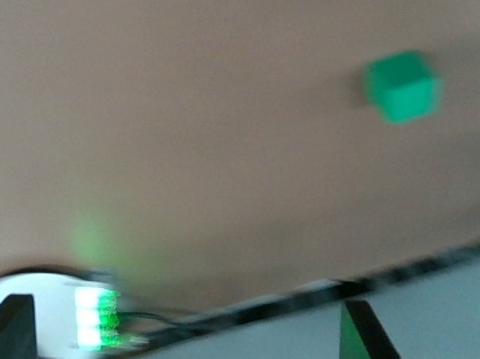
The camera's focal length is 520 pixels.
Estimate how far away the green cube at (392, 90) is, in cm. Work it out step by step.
Real span ≈ 7.4 cm
Opposite edges: (369, 98), (436, 76)
Span in pixels = √((436 - 369)² + (98 - 76)²) = 71 px
Depth = focal length · real span / span in pixels = 520 · 7.4 / 71 = 54.2 cm
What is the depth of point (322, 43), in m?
0.514
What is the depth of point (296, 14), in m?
0.483
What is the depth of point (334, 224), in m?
0.742
